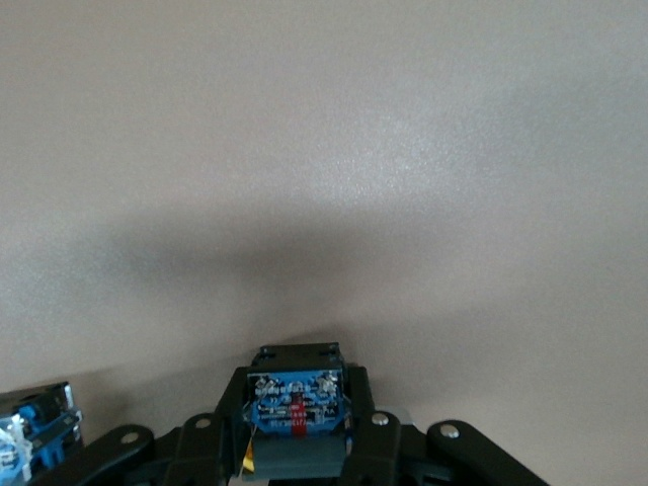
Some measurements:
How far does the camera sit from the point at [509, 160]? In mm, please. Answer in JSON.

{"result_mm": 154}

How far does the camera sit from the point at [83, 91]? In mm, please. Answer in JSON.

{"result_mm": 152}

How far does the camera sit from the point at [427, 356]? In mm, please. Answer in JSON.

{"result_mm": 161}

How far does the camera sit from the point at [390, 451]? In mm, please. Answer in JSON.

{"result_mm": 98}

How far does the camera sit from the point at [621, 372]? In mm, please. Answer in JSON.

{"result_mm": 161}

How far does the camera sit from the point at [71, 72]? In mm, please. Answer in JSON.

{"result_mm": 151}

